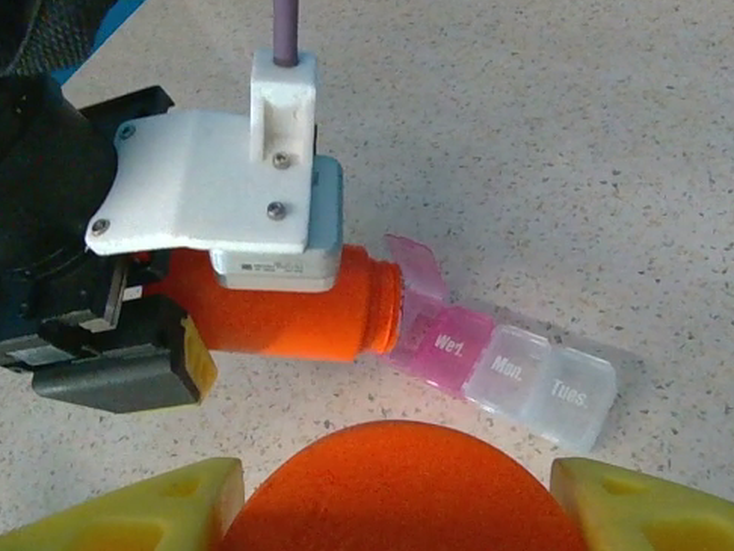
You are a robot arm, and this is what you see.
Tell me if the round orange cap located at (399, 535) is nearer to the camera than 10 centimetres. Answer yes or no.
Yes.
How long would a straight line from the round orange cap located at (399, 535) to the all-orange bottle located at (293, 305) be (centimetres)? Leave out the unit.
16.9
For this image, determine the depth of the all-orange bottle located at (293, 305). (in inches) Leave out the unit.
9.3
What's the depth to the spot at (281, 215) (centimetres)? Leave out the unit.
17.9
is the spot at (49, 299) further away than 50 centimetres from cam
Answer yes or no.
No.
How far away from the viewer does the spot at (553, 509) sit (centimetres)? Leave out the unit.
7.3
